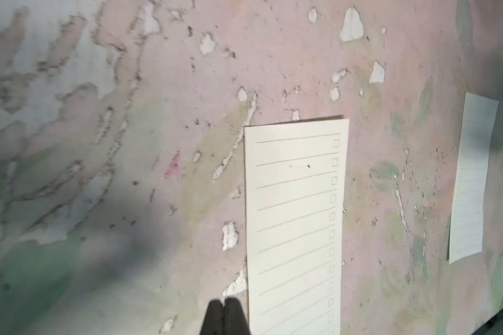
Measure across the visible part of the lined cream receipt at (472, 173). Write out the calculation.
True span ≈ 14.0 cm
Opposite edges: (463, 257), (481, 97)
Span in the image = √((481 − 463)² + (257 − 97)²) = 161 px
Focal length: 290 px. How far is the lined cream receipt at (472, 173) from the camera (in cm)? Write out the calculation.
Distance from the camera = focal length × true span / span in the image = 290 × 14.0 / 161 = 25.2 cm
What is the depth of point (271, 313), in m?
0.146
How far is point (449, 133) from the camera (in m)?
0.235
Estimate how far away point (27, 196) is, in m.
0.087
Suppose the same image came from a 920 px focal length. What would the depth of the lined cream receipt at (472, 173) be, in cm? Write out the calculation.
Distance from the camera = focal length × true span / span in the image = 920 × 14.0 / 161 = 80.0 cm
